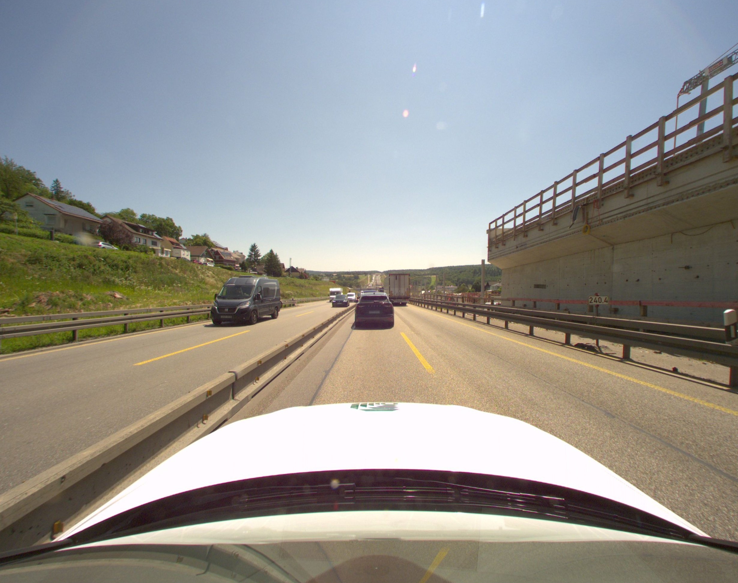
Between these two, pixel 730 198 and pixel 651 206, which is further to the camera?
pixel 651 206

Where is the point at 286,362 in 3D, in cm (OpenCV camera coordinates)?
(-173, 147, 614)

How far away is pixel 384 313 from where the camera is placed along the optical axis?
1264 centimetres

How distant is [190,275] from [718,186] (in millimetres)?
57810

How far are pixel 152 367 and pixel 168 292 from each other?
123 feet

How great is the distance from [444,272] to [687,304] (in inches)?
1360

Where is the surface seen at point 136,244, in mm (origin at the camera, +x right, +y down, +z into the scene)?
(-53278, -10646, 67262)

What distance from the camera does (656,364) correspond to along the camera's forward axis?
6.03 m

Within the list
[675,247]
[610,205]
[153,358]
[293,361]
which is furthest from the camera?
[610,205]

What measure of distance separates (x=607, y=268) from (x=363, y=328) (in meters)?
10.5

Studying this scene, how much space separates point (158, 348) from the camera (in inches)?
338

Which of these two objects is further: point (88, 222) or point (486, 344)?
point (88, 222)

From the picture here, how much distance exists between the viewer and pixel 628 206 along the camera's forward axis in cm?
972

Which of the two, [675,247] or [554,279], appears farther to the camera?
[554,279]

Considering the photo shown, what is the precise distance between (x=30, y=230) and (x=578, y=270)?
251 ft

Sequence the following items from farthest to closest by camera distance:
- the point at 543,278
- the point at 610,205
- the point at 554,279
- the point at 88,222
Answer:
the point at 88,222
the point at 543,278
the point at 554,279
the point at 610,205

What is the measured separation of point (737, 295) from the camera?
7.67 m

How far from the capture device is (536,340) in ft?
30.7

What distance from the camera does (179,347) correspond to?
8.65m

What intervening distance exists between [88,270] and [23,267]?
5277 millimetres

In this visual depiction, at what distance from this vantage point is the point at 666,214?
8.74 meters

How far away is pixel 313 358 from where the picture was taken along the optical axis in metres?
6.96

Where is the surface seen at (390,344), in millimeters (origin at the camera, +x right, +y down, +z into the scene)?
(653, 1562, 8700)
